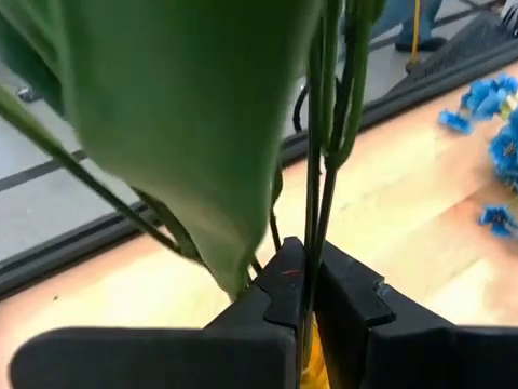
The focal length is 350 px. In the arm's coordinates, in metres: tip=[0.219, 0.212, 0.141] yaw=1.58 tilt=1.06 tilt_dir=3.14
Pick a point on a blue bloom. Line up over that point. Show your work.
Blue bloom: pixel (498, 216)
Going straight down, the gripper lands at: (281, 381)
Error right in the image ≈ 0.184 m
Error up in the image ≈ 0.122 m
Image right, in the arm's axes = (cos(yaw), sin(yaw)) = (cos(1.58), sin(1.58)) = (-0.009, 1.000)
Image up, in the arm's axes = (-sin(yaw), cos(yaw)) = (-1.000, -0.009)
Move = error right · image right + error up · image up = 0.184 · (-0.009, 1.000) + 0.122 · (-1.000, -0.009) = (-0.124, 0.183) m
Goal = tip + move = (0.219, 0.212) + (-0.124, 0.183) = (0.095, 0.395) m
Length of the move = √((-0.124)² + 0.183²) = 0.221 m
Lined up before moving (within 0.02 m)? 0.221 ≥ 0.02, so no
